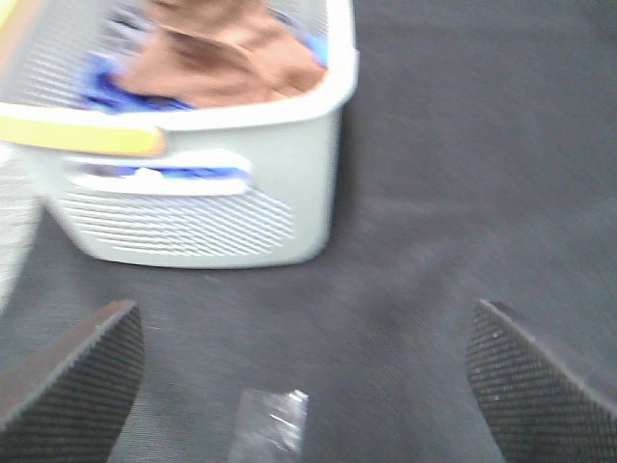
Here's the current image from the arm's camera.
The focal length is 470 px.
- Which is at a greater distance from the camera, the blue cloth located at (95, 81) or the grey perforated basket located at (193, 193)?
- The blue cloth.
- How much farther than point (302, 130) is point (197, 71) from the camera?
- ~18.6 centimetres.
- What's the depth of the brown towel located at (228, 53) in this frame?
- ~47.1 centimetres.
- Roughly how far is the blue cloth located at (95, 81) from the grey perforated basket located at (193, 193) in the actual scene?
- ~24.4 centimetres.
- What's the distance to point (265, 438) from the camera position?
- ~35.7 centimetres.
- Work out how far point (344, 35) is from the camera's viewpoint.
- ~34.4 centimetres.
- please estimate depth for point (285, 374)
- ~38.5 centimetres.
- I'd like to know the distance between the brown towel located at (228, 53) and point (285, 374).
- ~30.6 centimetres.
